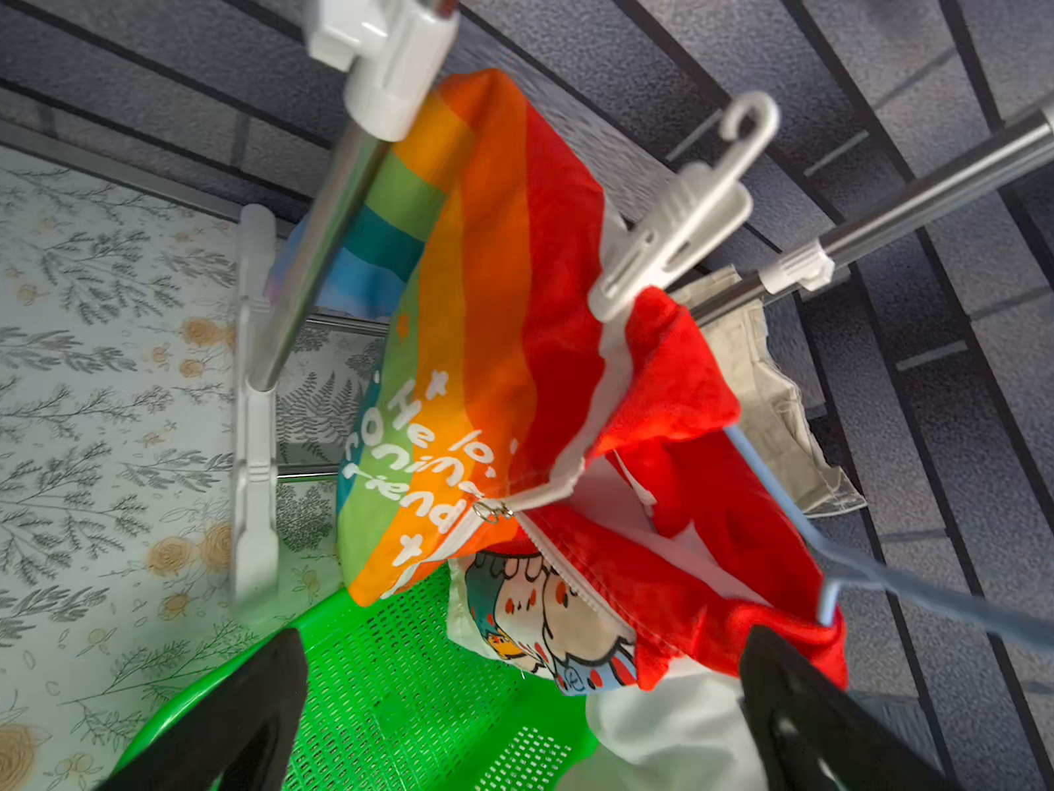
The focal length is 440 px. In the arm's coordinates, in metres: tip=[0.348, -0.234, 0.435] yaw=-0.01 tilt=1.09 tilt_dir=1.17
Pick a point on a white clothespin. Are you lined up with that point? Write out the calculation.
White clothespin: pixel (703, 207)
Going straight down, the gripper lands at: (242, 647)
Gap right in the picture ≈ 0.033 m
Gap up in the picture ≈ 0.105 m
Picture right, in the arm's axes = (cos(yaw), sin(yaw)) = (cos(-0.01), sin(-0.01)) = (1.000, -0.010)
Picture up, in the arm's axes = (-sin(yaw), cos(yaw)) = (0.010, 1.000)
Move = gap right × picture right + gap up × picture up = 0.033 × (1.000, -0.010) + 0.105 × (0.010, 1.000) = (0.034, 0.105) m
New position = tip + move = (0.348, -0.234) + (0.034, 0.105) = (0.382, -0.129) m
Length of the move = √(0.034² + 0.105²) = 0.110 m
Lined up (within 0.02 m)? 0.110 ≥ 0.02, so no
